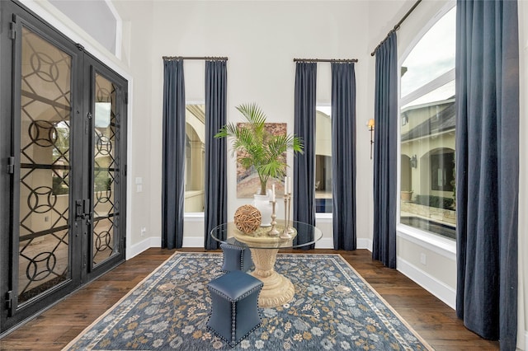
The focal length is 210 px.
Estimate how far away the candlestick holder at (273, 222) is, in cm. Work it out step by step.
Opposite edges: (273, 200), (273, 236)
Actual size ≈ 37.7 cm
Size in the image = 236 - 200 = 36 px
Distance = focal length · actual size / size in the image = 210 · 37.7 / 36 = 219.9 cm
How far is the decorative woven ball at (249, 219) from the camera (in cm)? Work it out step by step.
Opposite edges: (247, 204), (247, 234)
Actual size ≈ 31.5 cm
Size in the image = 234 - 204 = 30 px
Distance = focal length · actual size / size in the image = 210 · 31.5 / 30 = 220.5 cm
